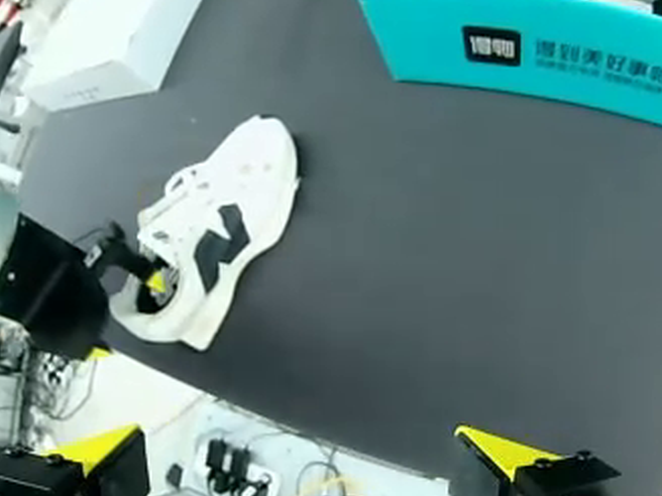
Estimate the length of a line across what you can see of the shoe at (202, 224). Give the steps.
Physical span ~ 12.3 cm
Edge pixels: (162, 198), (254, 259)
Apparent span = sqrt((254 - 162)**2 + (259 - 198)**2) = 110 px
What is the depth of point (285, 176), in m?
0.458
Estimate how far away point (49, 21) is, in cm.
284.4
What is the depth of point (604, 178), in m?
0.348
